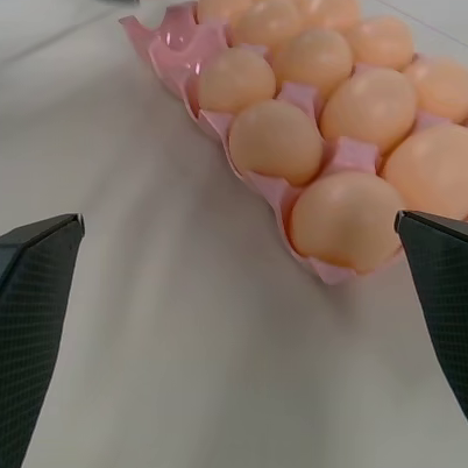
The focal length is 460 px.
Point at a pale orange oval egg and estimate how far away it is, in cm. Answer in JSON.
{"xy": [344, 215], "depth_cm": 16.5}
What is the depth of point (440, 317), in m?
0.085
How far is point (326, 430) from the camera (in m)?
0.148
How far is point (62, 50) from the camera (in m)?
0.329
